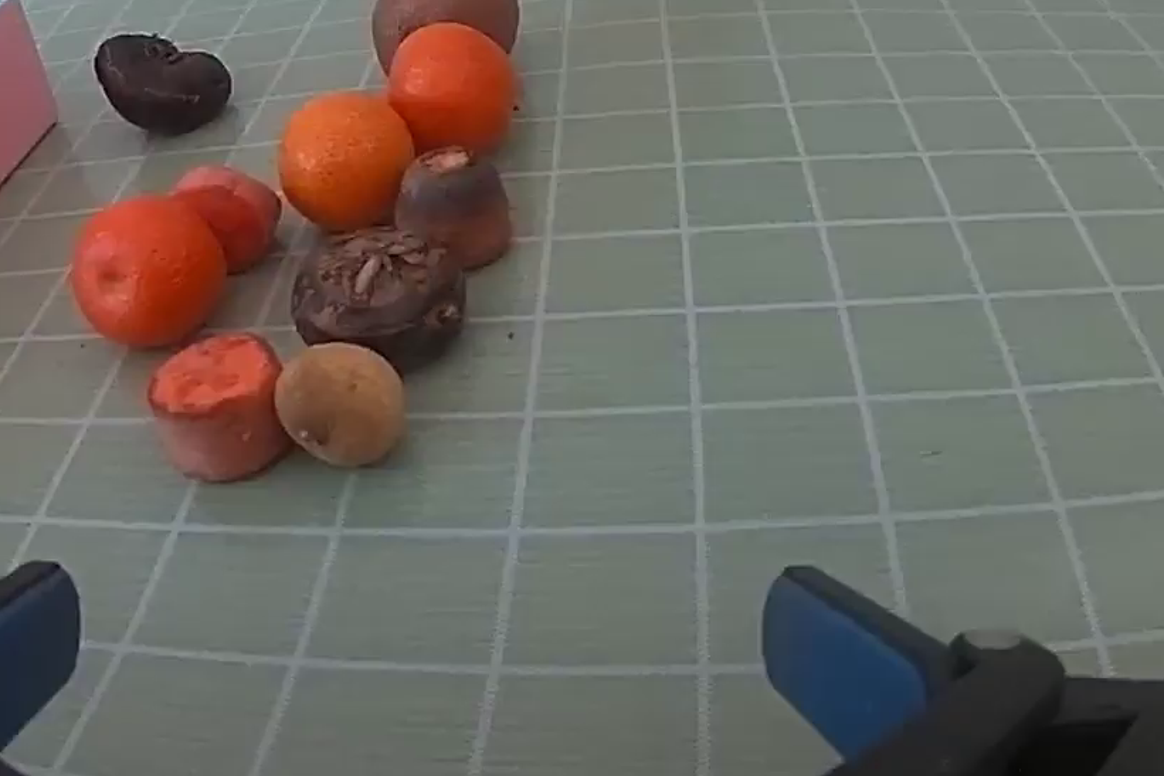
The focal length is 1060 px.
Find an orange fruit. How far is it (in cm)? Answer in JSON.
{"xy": [343, 152], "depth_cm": 27.7}
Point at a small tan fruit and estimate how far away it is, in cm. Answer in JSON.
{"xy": [335, 395], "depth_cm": 21.1}
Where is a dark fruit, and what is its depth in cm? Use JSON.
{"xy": [162, 88], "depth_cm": 35.5}
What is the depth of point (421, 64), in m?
0.29
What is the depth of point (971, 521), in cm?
18.0
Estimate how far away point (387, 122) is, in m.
0.28
